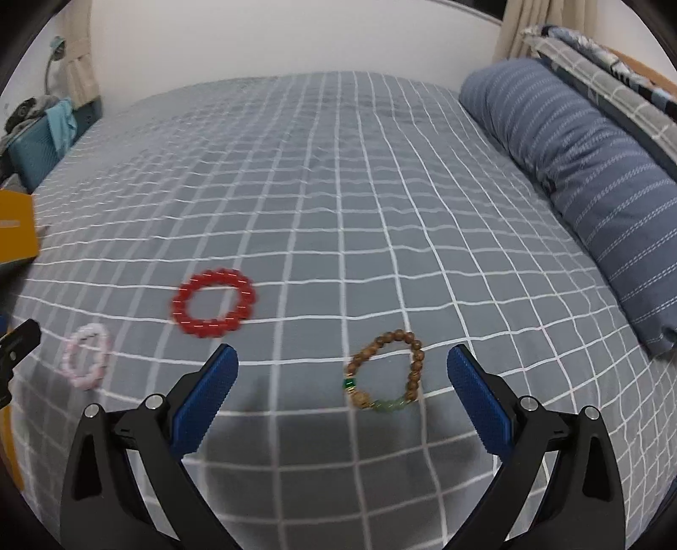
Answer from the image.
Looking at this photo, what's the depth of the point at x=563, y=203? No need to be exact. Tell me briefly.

It's roughly 34 cm from the lens.

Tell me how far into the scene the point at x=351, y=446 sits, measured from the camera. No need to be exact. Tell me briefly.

Roughly 13 cm.

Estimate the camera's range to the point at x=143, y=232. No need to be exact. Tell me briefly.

The camera is 25 cm from the point at x=143, y=232.

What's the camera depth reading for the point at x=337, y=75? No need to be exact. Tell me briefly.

About 65 cm from the camera.

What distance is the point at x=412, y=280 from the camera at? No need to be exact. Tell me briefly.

Approximately 23 cm.

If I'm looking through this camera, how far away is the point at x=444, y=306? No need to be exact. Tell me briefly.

I'd estimate 21 cm.

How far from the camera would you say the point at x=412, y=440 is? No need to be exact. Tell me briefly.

I'd say 14 cm.

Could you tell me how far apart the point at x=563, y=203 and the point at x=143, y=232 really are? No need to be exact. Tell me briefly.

I get 66 cm.

